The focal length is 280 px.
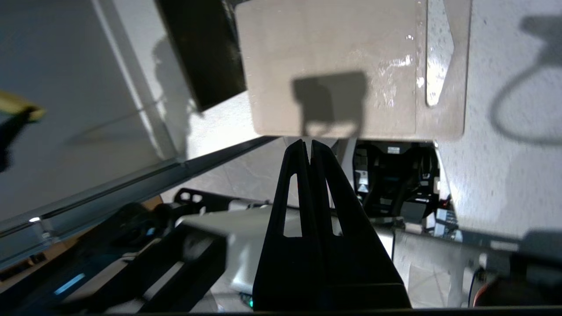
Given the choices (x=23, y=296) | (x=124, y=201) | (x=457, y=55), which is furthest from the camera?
(x=124, y=201)

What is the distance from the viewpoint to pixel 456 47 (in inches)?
14.49

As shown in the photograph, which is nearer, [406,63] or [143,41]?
[406,63]

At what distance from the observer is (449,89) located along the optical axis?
1.261ft

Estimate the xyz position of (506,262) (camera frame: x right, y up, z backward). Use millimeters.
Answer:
(307, -144, -381)

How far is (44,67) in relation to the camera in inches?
24.33

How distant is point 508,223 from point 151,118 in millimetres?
800

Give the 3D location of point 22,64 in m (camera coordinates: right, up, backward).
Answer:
(-0.543, 0.196, -0.588)

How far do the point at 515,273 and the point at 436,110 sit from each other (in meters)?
0.241

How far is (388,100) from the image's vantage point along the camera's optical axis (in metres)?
0.437

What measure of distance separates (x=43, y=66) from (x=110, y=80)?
0.133 metres

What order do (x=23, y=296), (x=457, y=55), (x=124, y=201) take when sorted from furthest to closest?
(x=124, y=201)
(x=23, y=296)
(x=457, y=55)

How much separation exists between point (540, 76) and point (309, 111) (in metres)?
0.323

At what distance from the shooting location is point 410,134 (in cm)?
43.5

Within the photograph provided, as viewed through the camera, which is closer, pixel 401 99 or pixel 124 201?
pixel 401 99

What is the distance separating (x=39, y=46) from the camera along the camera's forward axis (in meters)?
0.616

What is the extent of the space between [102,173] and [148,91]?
0.813ft

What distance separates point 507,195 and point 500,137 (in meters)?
0.079

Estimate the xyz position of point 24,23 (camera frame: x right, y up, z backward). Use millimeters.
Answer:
(-550, 286, -602)

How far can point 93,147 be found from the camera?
0.685m

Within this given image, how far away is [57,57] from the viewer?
63.9cm

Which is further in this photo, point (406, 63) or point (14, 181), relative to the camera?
point (14, 181)

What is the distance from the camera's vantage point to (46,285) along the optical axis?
0.579 meters
